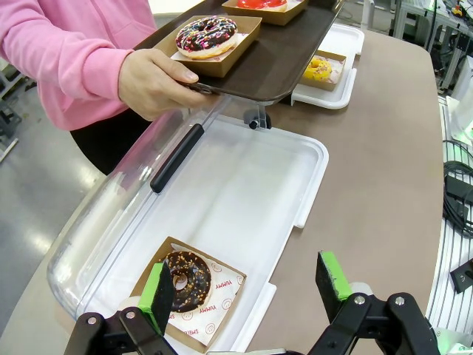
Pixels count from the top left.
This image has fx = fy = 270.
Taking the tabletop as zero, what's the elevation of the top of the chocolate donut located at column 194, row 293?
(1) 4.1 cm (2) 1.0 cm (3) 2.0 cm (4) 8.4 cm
(1) 4.1 cm
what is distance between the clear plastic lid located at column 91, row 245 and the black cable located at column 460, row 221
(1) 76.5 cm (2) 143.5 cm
(1) 76.5 cm
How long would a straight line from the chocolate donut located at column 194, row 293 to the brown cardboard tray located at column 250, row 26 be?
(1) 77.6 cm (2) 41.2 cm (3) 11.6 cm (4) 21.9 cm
(2) 41.2 cm
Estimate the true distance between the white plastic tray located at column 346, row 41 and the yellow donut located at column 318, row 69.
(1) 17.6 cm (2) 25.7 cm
(2) 25.7 cm
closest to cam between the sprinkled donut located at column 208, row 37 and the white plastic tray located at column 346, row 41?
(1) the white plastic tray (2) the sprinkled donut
(2) the sprinkled donut
